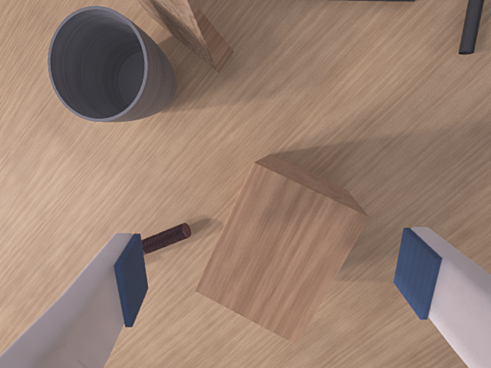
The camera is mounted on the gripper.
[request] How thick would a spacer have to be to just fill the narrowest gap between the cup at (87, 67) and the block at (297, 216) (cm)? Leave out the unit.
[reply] 6.1
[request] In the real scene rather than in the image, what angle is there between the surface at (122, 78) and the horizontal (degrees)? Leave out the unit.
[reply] 2
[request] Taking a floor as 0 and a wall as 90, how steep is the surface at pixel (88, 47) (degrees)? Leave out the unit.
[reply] 84
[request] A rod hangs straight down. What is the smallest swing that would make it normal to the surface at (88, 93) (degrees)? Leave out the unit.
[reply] 83
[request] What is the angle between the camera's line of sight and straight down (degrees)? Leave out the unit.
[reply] 13
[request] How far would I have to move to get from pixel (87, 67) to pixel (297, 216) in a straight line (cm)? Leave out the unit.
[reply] 13.9
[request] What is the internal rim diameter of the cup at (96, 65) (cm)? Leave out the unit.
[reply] 4.8
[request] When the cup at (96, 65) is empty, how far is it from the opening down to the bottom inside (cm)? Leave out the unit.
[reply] 4.6
